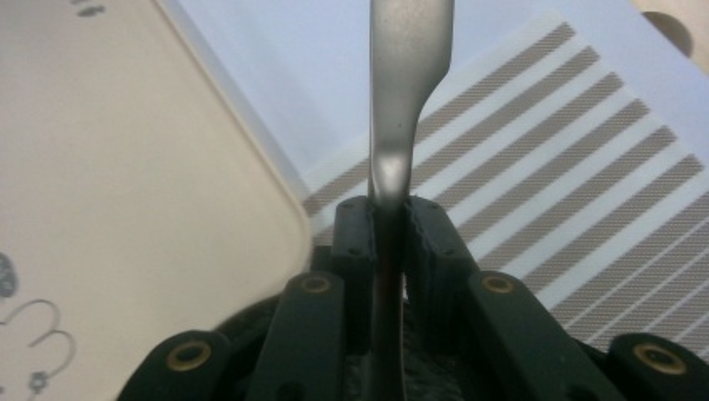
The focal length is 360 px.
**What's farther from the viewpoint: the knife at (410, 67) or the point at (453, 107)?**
the point at (453, 107)

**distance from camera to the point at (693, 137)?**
22.6 cm

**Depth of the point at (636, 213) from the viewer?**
21.8 cm

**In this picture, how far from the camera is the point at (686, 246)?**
21.3 cm

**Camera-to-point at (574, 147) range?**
22.8 cm

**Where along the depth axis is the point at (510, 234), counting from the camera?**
21.9 cm

